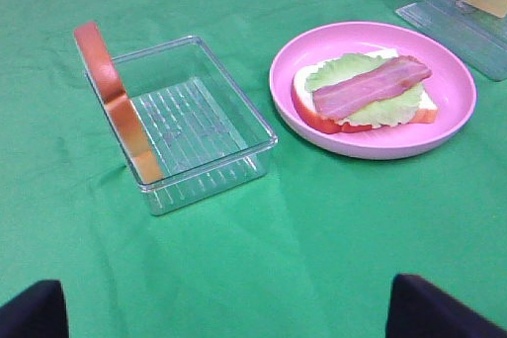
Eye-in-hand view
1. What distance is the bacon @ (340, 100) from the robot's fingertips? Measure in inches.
16.1 inches.
